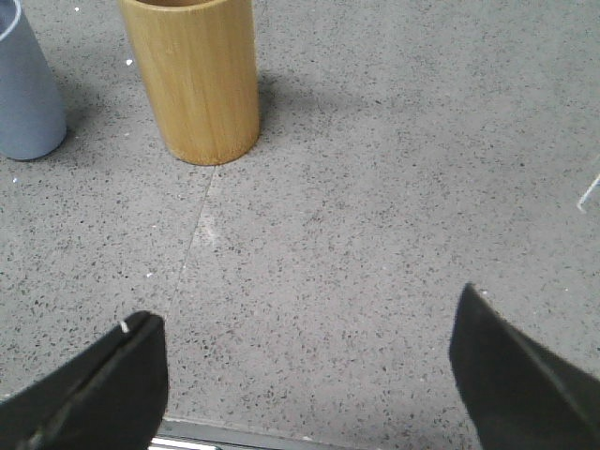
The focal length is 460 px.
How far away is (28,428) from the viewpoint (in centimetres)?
6.7

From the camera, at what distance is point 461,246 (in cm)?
32.0

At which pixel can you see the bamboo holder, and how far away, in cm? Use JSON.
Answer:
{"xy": [196, 75], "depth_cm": 29.0}

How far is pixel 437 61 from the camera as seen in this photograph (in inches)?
17.01

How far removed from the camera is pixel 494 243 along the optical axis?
1.051 feet

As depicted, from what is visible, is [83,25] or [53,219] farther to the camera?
[83,25]

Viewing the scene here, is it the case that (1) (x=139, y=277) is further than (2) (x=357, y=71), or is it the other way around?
(2) (x=357, y=71)

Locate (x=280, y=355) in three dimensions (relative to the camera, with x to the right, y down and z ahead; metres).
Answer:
(-0.010, 0.085, 0.278)

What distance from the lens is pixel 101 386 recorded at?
84mm

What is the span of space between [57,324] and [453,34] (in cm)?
42.2

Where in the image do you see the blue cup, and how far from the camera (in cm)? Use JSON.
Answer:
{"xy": [26, 95], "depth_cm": 32.0}

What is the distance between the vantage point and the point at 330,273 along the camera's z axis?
308 mm

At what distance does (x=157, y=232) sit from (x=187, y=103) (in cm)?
9.2

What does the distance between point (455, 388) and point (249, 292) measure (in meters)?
0.14

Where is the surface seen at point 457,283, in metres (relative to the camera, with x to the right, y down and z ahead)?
(0.105, 0.045, 0.303)

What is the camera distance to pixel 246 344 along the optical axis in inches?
11.07

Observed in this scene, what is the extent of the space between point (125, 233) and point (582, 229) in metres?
0.32

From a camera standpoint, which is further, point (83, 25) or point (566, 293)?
point (83, 25)

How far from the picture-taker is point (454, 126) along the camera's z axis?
384 millimetres
